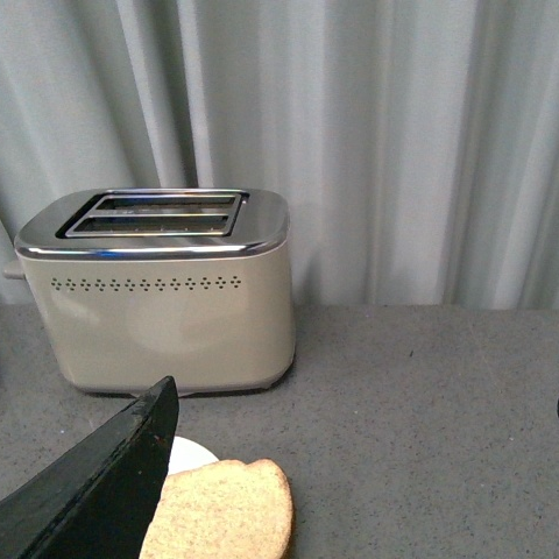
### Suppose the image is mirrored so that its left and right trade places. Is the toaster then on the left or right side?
Right.

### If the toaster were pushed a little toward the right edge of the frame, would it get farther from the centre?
No.

